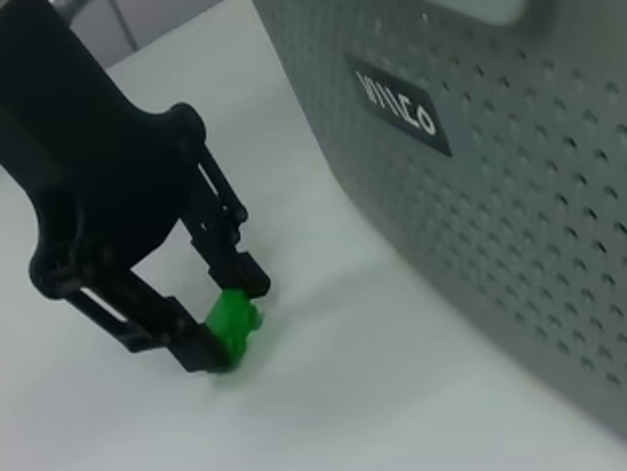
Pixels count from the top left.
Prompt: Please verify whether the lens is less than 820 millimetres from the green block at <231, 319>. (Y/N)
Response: Y

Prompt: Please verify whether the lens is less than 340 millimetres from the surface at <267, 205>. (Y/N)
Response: N

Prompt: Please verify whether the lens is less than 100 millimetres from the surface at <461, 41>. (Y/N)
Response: N

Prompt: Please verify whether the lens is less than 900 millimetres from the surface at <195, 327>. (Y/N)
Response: Y

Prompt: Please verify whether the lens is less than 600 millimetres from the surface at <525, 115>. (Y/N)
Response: Y

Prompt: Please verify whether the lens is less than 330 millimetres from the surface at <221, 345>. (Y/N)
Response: N

